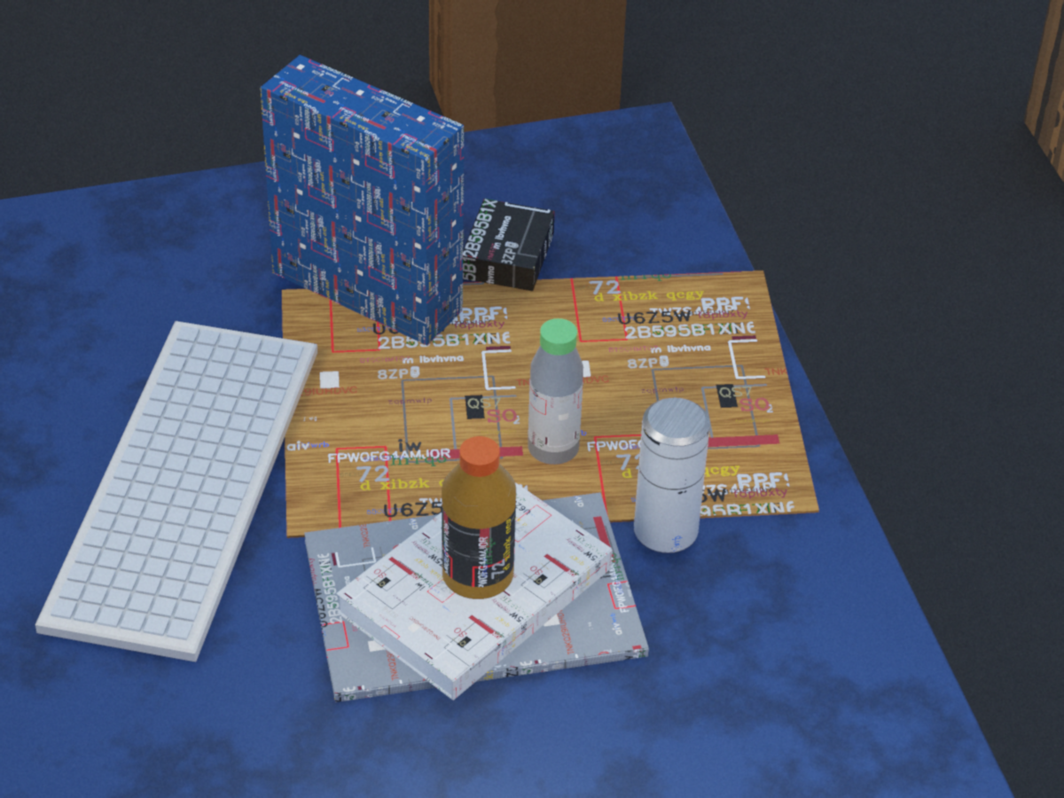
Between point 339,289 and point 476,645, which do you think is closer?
point 476,645

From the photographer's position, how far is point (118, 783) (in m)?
1.80

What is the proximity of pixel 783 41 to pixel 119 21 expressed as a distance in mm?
1106

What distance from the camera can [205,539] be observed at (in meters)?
1.95

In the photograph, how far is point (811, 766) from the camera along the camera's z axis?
1825 millimetres

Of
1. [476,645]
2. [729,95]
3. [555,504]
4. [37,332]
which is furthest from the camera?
[729,95]

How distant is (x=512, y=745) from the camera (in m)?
1.83

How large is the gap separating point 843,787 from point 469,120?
6.989 feet

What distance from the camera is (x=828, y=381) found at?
11.278 ft

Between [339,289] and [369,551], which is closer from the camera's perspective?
[369,551]

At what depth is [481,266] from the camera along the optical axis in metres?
2.19

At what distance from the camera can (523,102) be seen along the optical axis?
149.14 inches

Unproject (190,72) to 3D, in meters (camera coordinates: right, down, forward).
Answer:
(-0.556, -0.531, 3.912)

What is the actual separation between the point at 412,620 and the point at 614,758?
0.19m

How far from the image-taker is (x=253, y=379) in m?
2.08

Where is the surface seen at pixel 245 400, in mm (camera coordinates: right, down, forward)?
(-245, 1, 2059)

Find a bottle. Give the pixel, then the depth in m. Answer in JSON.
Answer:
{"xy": [555, 395], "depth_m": 1.980}

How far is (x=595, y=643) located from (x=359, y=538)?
0.22m
